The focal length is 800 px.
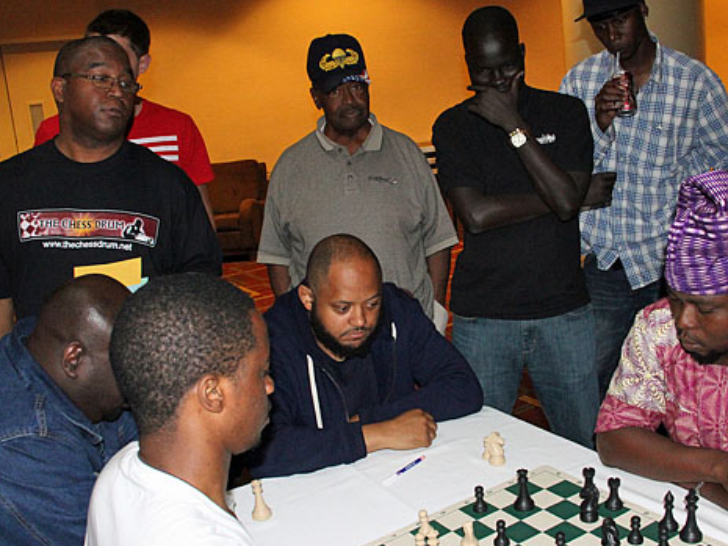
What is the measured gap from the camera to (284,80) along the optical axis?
10.6 metres

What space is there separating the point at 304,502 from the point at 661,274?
1645 mm

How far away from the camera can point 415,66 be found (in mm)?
11314

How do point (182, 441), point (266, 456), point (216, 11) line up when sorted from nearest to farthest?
point (182, 441) → point (266, 456) → point (216, 11)

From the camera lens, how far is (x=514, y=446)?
2.26 m

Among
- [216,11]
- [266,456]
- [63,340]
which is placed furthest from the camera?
[216,11]

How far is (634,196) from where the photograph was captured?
302cm

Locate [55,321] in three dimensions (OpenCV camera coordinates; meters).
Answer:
(-0.68, 0.11, 1.78)

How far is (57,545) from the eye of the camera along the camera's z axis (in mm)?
1672

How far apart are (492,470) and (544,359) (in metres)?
0.83

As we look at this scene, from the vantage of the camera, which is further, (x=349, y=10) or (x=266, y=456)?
(x=349, y=10)

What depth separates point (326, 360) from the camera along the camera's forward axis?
2515mm

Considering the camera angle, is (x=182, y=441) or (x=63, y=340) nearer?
(x=182, y=441)

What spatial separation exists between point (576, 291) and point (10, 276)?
1928 millimetres

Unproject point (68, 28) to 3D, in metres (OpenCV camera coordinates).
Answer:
(-3.57, -2.95, 9.73)

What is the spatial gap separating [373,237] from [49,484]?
5.42ft

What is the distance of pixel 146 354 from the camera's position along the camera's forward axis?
1.36 meters

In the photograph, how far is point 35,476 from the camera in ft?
5.47

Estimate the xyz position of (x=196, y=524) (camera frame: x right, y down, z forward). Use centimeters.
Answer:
(-26, 39, 125)

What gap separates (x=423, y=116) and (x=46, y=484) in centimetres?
1029

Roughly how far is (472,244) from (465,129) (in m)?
0.43

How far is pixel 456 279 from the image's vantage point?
298cm

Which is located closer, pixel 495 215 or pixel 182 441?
pixel 182 441
